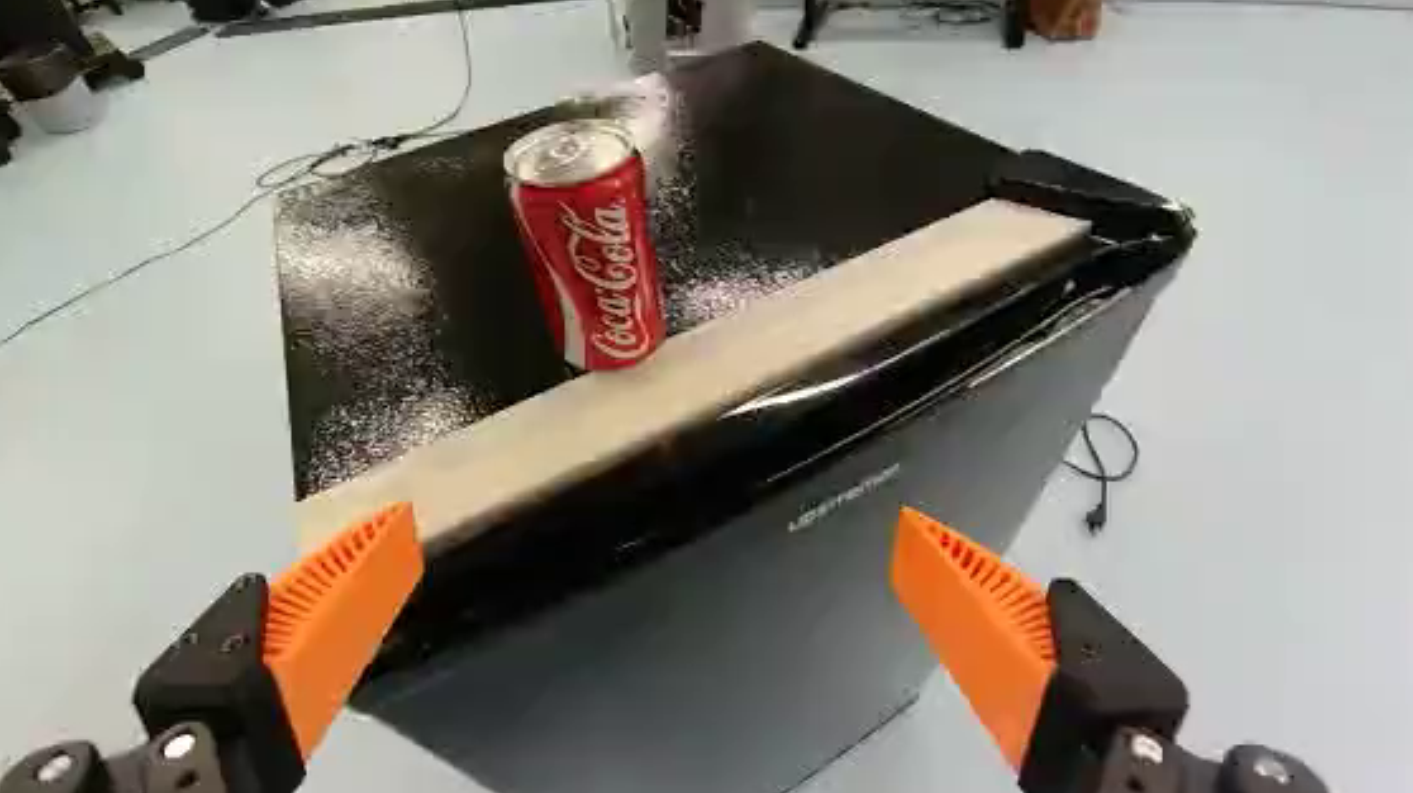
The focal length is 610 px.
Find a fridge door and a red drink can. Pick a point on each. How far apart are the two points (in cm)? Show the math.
Fridge door: at (712, 639), depth: about 34.9 cm
Red drink can: at (603, 277), depth: about 26.5 cm
Gap across the image: about 20.1 cm
Depth gap = 34.9 - 26.5 = 8.4 cm
Distance = sqrt(gap across the image^2 + depth gap^2) = sqrt(20.1^2 + 8.4^2) = 21.8 cm
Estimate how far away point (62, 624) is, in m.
1.113
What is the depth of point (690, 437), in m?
0.276
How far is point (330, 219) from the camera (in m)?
0.473
